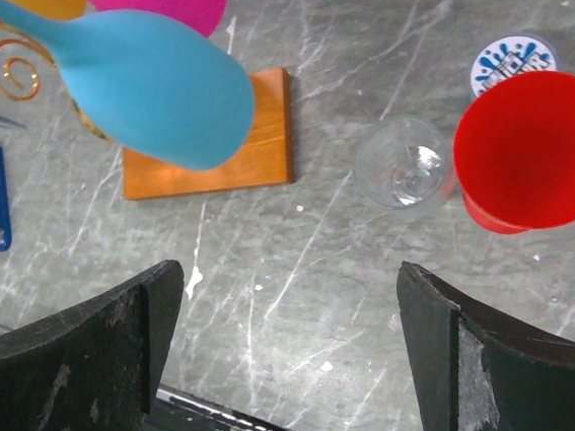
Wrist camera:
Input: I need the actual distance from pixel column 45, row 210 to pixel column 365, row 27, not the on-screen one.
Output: Straight line: 48 centimetres.
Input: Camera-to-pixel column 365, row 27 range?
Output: Its depth is about 44 centimetres.
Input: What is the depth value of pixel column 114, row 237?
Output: Somewhere near 55 centimetres.
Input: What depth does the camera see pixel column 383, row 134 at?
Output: About 31 centimetres.
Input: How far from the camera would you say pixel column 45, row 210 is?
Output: 61 centimetres or so.
